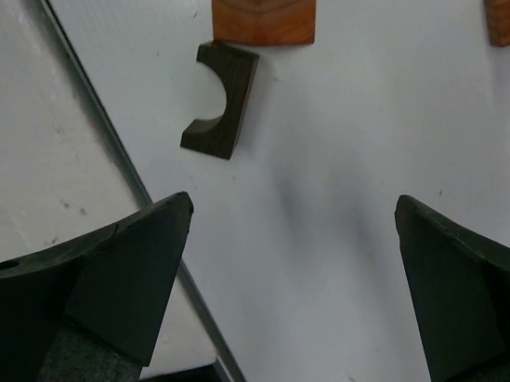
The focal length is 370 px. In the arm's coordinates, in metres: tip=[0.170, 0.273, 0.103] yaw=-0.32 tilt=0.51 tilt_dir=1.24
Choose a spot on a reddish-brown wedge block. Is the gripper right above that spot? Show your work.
Reddish-brown wedge block: pixel (255, 15)
Going straight down, the gripper lands at: (297, 133)
Error right in the picture ≈ -0.021 m
Error up in the picture ≈ 0.072 m
Picture right, in the arm's axes = (cos(yaw), sin(yaw)) = (cos(-0.32), sin(-0.32)) = (0.949, -0.315)
Picture up, in the arm's axes = (-sin(yaw), cos(yaw)) = (0.315, 0.949)
Move = error right × picture right + error up × picture up = -0.021 × (0.949, -0.315) + 0.072 × (0.315, 0.949) = (0.003, 0.075) m
Target = tip + move = (0.170, 0.273) + (0.003, 0.075) = (0.173, 0.348) m
Length of the move = √(0.003² + 0.075²) = 0.075 m
Lined up (within 0.02 m)? 0.075 ≥ 0.02, so no
